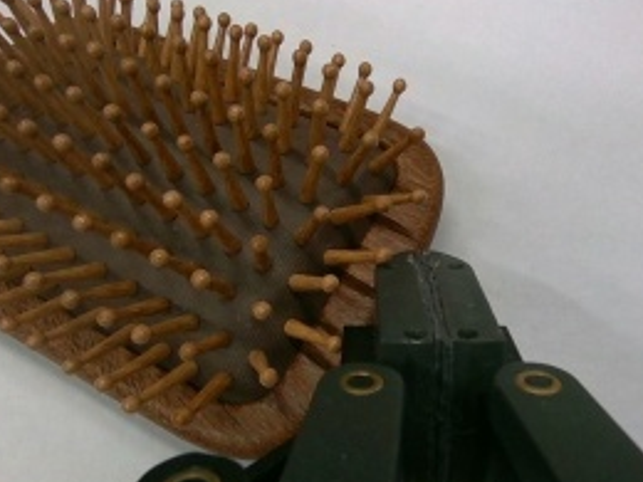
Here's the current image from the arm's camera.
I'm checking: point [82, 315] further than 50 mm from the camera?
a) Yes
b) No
a) Yes
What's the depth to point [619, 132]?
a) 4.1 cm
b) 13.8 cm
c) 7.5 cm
b) 13.8 cm
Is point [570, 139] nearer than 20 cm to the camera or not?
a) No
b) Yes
b) Yes
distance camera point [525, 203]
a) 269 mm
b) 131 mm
b) 131 mm
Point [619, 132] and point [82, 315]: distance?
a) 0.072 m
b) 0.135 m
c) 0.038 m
b) 0.135 m
